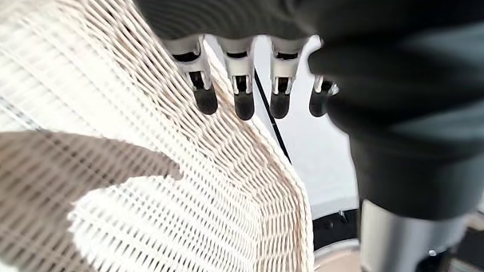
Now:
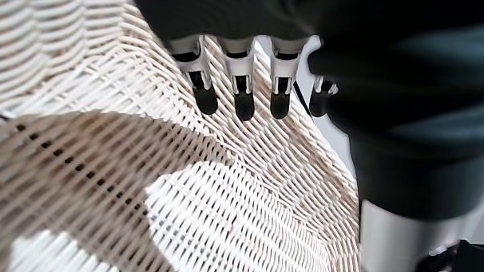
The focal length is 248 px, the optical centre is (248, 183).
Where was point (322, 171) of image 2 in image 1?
[251, 139]
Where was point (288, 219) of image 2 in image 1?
[223, 182]
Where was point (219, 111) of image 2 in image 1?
[154, 76]
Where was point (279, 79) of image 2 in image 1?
on the gripper
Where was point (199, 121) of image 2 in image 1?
[135, 85]
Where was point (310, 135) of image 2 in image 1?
hidden
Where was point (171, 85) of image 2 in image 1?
[106, 48]
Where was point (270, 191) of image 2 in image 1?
[207, 157]
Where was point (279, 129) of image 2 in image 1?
hidden
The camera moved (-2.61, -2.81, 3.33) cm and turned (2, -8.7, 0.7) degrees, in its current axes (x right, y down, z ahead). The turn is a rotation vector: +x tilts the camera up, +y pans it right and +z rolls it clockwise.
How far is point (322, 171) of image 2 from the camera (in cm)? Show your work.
In image 1: (251, 139)
Lens distortion: small
With the camera's turn undone = (251, 139) rotated by (-2, 8.7, -0.7) degrees = (288, 147)
Parallax in x = 288 - 322 = -34 px
Pixels from centre = 288 - 248 = 40 px
Depth = (focal length * move right - pixels from centre * move ahead) / parallax = (248 * (-2.61) - 40 * 3.33) / (-34) = (-647.28 - 133.2) / (-34) = -780.48 / (-34) = 23.0 cm
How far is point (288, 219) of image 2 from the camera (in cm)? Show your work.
In image 1: (223, 182)
Lens distortion: small
With the camera's turn undone = (223, 182) rotated by (-2, 8.7, -0.7) degrees = (261, 191)
Parallax in y = 191 - 219 = -28 px
Pixels from centre = 191 - 183 = 8 px
Depth = (focal length * move down - pixels from centre * move ahead) / parallax = (248 * (-2.81) - 8 * 3.33) / (-28) = (-696.88 - 26.64) / (-28) = -723.52 / (-28) = 25.8 cm
